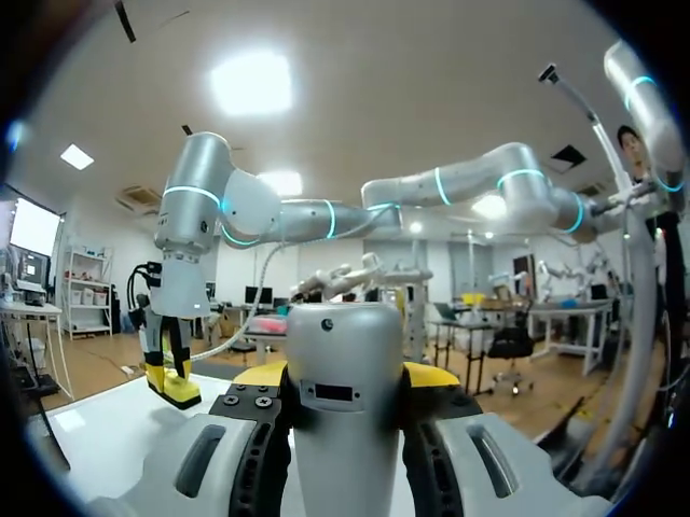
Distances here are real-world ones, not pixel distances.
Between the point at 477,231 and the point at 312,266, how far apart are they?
382.4 centimetres

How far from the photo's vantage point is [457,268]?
16.939ft

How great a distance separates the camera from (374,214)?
0.57 m

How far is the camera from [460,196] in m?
0.49

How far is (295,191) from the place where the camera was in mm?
3391

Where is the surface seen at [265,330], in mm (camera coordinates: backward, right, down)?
(-1434, -573, 434)

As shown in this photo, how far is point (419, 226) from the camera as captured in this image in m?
4.59

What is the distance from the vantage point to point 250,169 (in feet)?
8.83

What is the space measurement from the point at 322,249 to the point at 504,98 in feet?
15.32

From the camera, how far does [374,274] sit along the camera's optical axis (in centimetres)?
149.5

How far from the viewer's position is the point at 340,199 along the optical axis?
12.424 feet

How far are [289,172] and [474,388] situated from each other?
342.2 centimetres

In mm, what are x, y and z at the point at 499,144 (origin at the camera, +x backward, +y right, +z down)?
(-1990, 1765, -1438)

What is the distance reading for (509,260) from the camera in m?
4.85

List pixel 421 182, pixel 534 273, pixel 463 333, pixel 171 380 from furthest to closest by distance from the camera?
pixel 534 273 → pixel 463 333 → pixel 421 182 → pixel 171 380

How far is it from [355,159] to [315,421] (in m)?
2.93

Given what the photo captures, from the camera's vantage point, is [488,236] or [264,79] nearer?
[264,79]

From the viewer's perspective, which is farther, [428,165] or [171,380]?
[428,165]

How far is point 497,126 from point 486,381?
276.0 centimetres

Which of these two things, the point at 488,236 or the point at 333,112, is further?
the point at 488,236

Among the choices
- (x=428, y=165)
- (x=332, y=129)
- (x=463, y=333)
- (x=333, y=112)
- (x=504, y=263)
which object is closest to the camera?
(x=333, y=112)

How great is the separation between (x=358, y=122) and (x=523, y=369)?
3.42 m

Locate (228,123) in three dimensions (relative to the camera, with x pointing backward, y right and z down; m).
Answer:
(-1.757, -1.254, -1.469)
